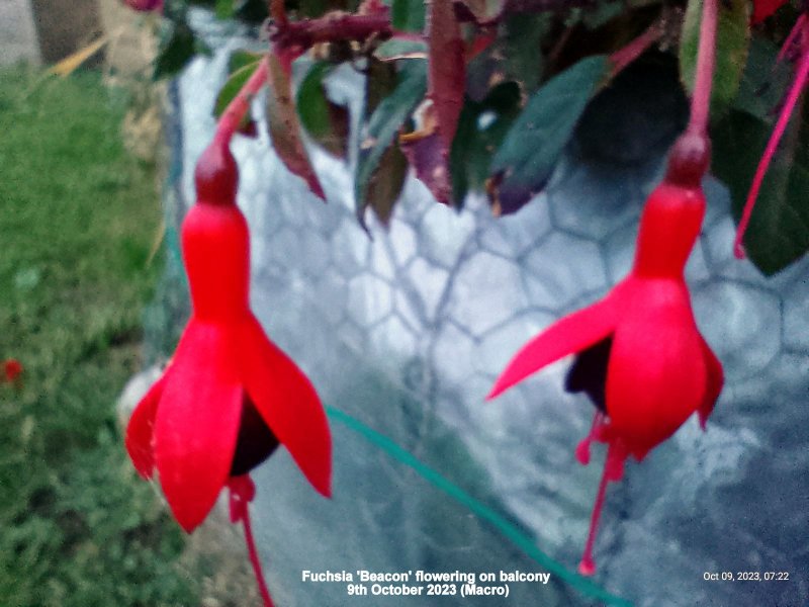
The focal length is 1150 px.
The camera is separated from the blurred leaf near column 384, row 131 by 17.7 cm.
